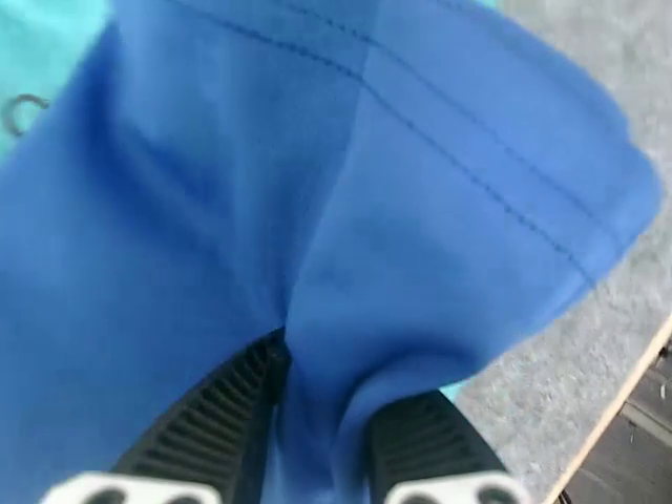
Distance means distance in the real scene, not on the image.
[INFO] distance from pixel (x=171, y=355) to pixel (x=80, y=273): 3.3 cm
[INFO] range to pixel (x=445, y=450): 8.5 cm
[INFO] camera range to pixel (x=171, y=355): 13.4 cm
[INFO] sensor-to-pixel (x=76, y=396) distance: 13.2 cm
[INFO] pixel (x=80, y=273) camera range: 12.9 cm
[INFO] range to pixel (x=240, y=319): 13.6 cm
